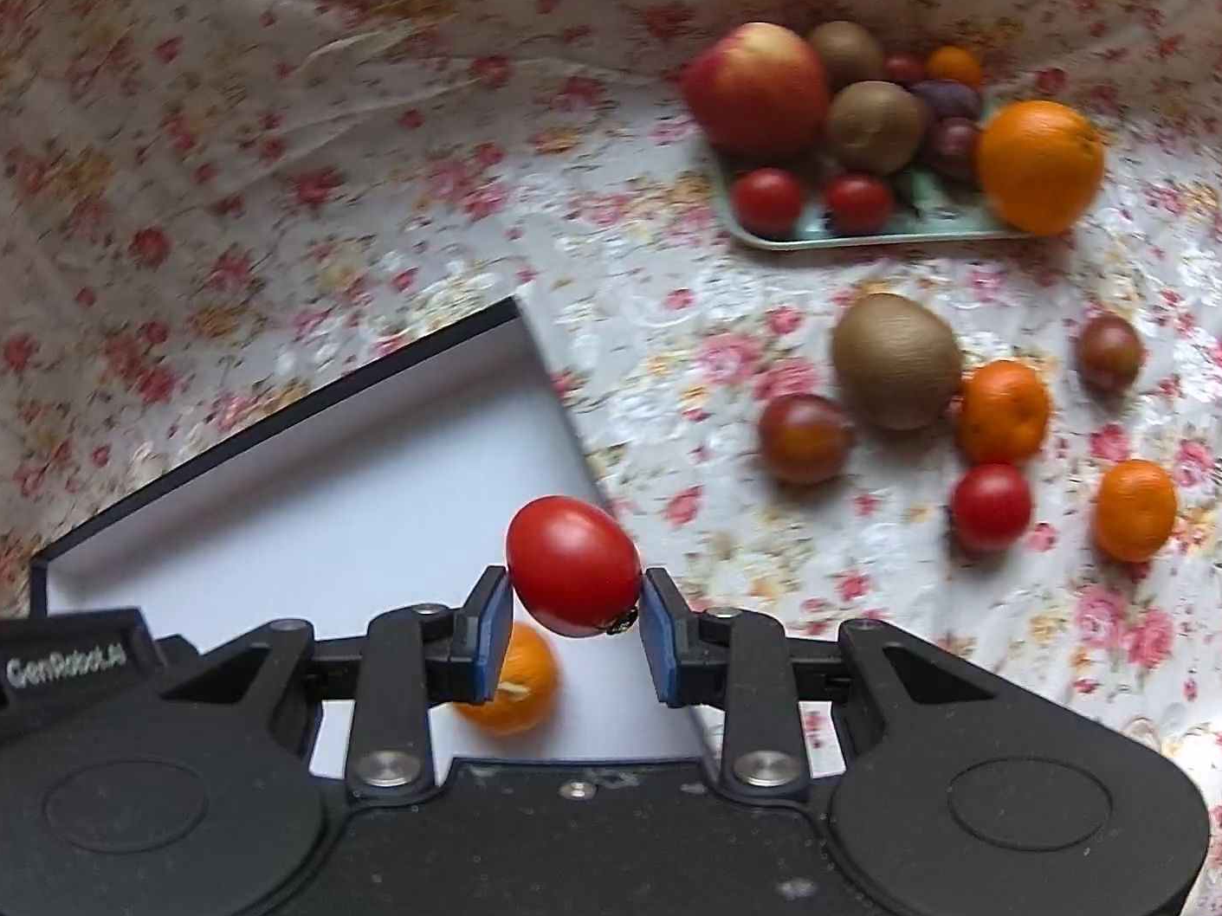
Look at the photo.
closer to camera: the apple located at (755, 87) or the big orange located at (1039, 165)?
big orange
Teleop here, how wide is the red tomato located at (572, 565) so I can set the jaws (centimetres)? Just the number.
2.7
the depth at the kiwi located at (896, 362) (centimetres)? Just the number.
21.3
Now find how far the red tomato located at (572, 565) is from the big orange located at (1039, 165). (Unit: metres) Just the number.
0.260
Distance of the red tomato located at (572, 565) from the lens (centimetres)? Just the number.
12.4
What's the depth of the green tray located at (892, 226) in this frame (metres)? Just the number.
0.280
